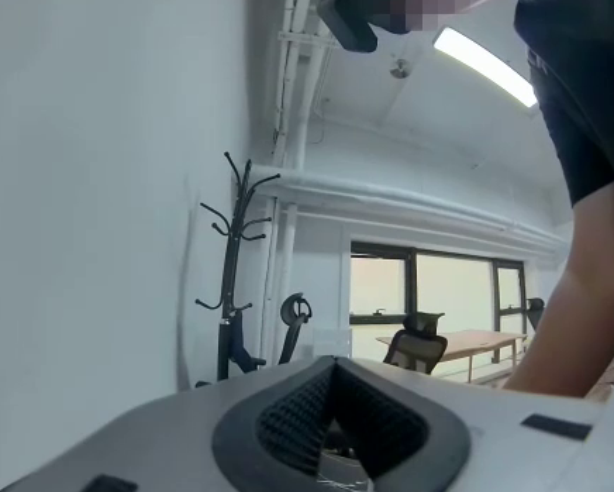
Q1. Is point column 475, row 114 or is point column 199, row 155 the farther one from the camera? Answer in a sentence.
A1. As for point column 475, row 114 and point column 199, row 155, the farther away is point column 475, row 114.

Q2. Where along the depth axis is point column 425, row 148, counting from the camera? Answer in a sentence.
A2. In this image, the depth of point column 425, row 148 is roughly 257cm.

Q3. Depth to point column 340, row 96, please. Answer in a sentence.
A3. The estimated depth of point column 340, row 96 from the camera is 224cm.

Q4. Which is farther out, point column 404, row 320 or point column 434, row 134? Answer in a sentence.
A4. Checking point column 404, row 320 against point column 434, row 134, the farther from the camera turns out to be point column 434, row 134.

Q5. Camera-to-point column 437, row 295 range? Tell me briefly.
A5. From the lens, point column 437, row 295 is about 258cm away.

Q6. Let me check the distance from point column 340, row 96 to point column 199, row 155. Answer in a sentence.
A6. A straight line from point column 340, row 96 to point column 199, row 155 would be 203cm long.

